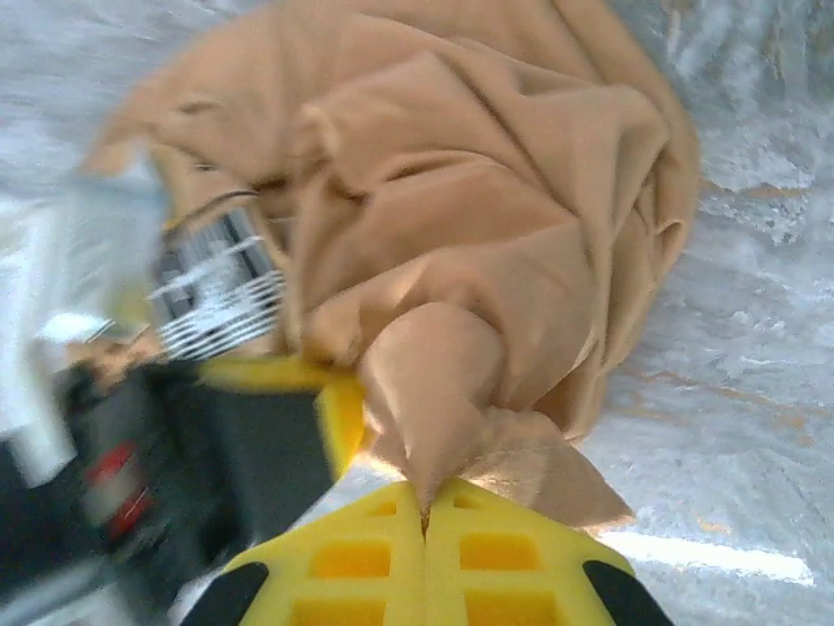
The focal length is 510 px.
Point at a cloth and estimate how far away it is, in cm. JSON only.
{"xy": [471, 168], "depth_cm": 17.8}
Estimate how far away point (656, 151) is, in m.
0.173
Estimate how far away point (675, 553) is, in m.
0.194
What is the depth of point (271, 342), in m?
0.228
